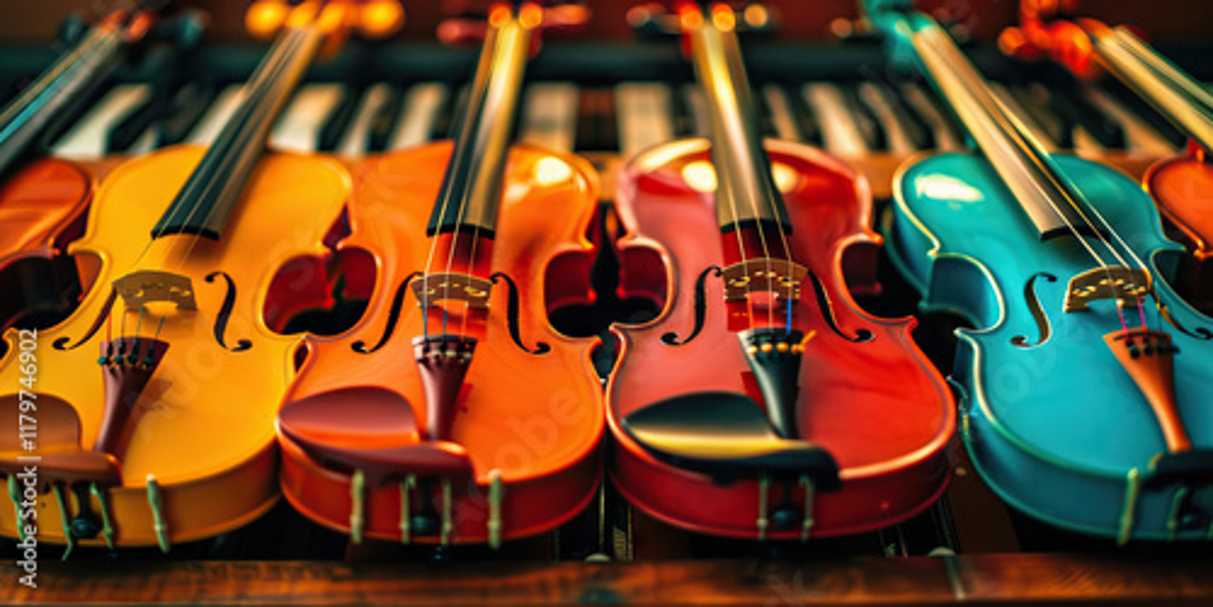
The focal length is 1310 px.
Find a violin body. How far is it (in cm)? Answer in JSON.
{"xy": [835, 365], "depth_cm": 73.4}
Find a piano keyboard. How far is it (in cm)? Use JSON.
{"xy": [614, 117], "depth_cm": 109.2}
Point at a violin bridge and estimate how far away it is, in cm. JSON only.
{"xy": [765, 278], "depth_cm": 77.3}
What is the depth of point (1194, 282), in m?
0.859
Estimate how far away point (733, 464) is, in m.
0.667
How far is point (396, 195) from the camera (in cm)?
89.9
